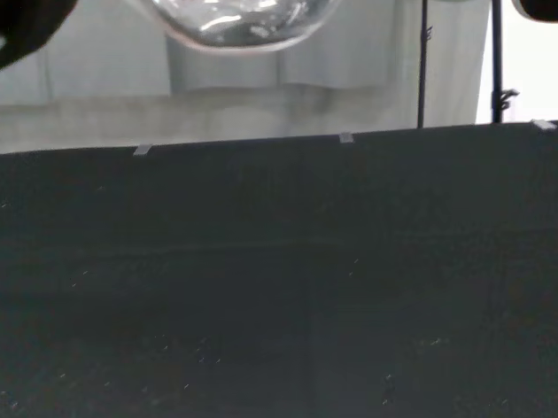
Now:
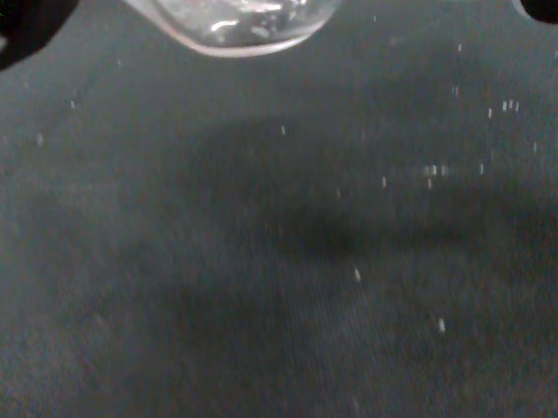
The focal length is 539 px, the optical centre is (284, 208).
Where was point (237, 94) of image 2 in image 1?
out of view
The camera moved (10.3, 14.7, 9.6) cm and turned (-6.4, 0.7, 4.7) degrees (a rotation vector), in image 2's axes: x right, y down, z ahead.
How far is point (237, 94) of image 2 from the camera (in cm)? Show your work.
Match in image 1: out of view, so can't triangulate
Depth ≈ 23.3 cm
